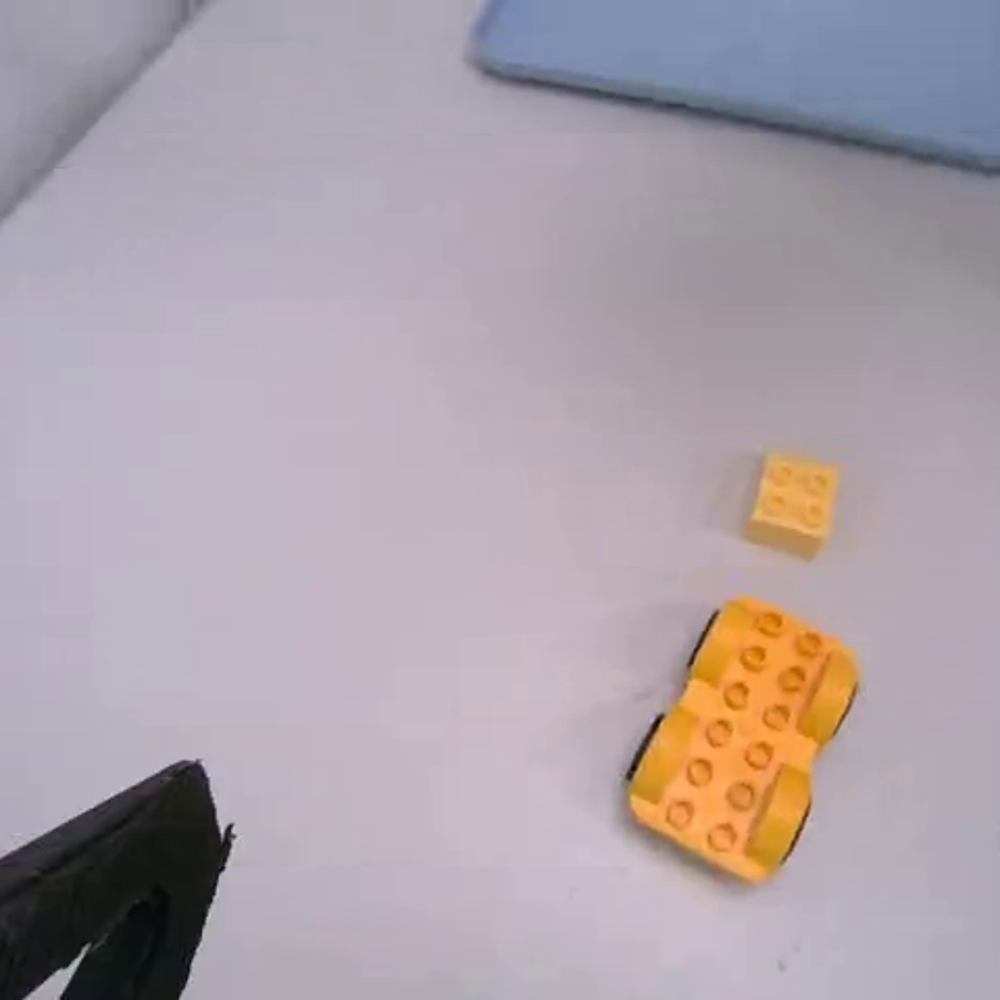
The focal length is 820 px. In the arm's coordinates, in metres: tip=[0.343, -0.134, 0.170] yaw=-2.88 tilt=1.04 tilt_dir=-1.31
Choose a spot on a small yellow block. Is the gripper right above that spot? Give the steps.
Small yellow block: at (792, 507)
Where the gripper would land: (612, 958)
Offset right in the image ≈ 0.076 m
Offset up in the image ≈ 0.166 m
Image right, in the arm's axes = (cos(yaw), sin(yaw)) = (cos(-2.88), sin(-2.88)) = (-0.966, -0.259)
Image up, in the arm's axes = (-sin(yaw), cos(yaw)) = (0.259, -0.966)
Move = offset right × image right + offset up × image up = 0.076 × (-0.966, -0.259) + 0.166 × (0.259, -0.966) = (-0.030, -0.180) m
Target = tip + move = (0.343, -0.134) + (-0.030, -0.180) = (0.313, -0.314) m
Distance to move = √((-0.030)² + (-0.180)²) = 0.182 m
Lined up (within 0.02 m)? 0.182 ≥ 0.02, so no
